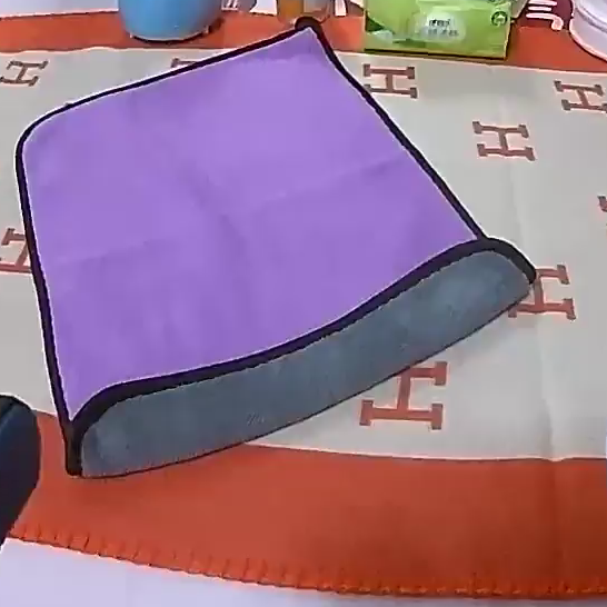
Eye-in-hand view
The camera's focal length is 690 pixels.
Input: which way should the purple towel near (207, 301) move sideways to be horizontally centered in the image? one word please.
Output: Right
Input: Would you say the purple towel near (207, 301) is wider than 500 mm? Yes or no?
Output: No
